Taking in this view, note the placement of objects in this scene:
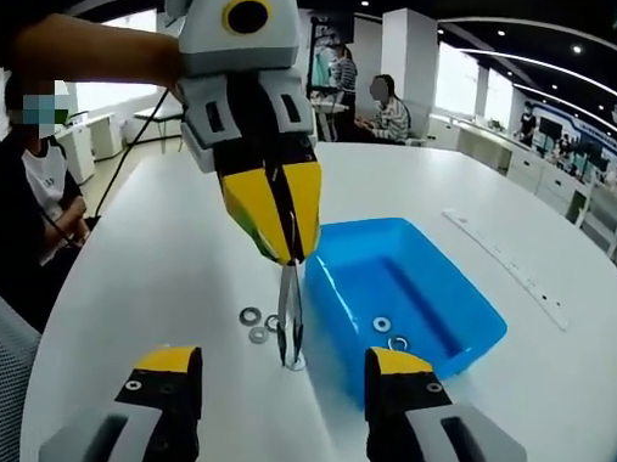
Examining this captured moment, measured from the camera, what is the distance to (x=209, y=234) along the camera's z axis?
308 millimetres

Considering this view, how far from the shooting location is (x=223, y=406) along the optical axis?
138mm

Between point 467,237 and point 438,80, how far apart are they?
482.8 centimetres

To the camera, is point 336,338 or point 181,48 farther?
point 336,338

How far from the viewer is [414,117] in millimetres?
2167

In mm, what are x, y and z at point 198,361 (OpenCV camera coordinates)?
(-45, 56, 92)

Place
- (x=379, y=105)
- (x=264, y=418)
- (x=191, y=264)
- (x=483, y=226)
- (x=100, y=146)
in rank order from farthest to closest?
1. (x=100, y=146)
2. (x=379, y=105)
3. (x=483, y=226)
4. (x=191, y=264)
5. (x=264, y=418)

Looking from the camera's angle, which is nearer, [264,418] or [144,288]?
[264,418]

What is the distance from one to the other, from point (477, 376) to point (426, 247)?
0.446ft

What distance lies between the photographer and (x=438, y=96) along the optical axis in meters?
3.841

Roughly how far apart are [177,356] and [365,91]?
4.575 meters

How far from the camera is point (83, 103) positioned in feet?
8.706

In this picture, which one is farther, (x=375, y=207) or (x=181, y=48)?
(x=375, y=207)

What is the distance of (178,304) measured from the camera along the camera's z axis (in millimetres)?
209

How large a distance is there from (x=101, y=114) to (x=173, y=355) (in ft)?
15.838

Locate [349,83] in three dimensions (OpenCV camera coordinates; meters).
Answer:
(0.385, -1.286, 1.969)

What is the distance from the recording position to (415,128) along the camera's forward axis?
2224 mm

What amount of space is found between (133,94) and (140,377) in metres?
4.639

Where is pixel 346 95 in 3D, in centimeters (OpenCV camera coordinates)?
(36.9, -124.6, 212.7)

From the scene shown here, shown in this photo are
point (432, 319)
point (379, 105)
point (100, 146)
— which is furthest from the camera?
point (100, 146)

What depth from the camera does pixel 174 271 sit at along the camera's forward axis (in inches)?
9.60

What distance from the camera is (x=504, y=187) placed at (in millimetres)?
629

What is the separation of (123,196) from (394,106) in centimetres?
224.4
